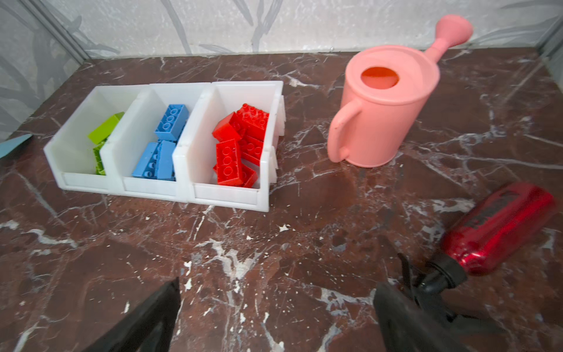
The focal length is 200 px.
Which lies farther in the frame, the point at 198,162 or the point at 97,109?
the point at 97,109

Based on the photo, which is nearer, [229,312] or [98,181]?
[229,312]

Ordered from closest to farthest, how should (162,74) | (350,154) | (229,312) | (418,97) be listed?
(418,97), (229,312), (350,154), (162,74)

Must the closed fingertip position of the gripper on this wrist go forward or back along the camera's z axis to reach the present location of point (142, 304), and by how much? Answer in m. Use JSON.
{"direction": "back", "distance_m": 0.018}

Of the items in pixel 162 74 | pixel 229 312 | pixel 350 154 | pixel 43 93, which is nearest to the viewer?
pixel 229 312

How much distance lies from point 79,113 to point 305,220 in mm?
424

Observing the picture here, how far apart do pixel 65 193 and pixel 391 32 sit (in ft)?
2.394

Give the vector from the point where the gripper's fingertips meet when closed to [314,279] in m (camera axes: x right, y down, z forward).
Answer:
(0.050, 0.066, 0.147)

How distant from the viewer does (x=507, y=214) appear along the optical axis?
0.202 meters

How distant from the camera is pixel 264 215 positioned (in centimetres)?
28.9

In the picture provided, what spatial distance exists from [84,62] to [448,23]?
0.899 metres

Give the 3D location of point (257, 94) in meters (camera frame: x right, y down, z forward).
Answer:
(-0.028, -0.125, 0.320)

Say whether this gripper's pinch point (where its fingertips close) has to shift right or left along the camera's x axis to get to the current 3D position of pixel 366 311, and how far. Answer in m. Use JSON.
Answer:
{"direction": "right", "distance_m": 0.103}

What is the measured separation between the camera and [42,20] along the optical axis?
0.555m

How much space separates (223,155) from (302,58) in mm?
310

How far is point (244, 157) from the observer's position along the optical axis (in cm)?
32.1

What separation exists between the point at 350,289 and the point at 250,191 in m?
0.163

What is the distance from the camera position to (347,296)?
0.749ft

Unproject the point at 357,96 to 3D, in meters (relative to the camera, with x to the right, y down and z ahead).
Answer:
(0.093, -0.084, 0.219)

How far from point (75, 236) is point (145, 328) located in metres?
0.374

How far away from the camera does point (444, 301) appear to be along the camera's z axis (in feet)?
0.695

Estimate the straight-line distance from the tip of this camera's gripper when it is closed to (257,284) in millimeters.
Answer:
172

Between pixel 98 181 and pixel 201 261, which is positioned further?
pixel 98 181

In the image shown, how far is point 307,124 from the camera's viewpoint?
36.0 cm

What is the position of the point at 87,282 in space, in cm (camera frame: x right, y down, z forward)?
(-26.5, 13.9, 28.1)

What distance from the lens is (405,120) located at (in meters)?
0.225

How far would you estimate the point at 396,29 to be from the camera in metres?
0.433
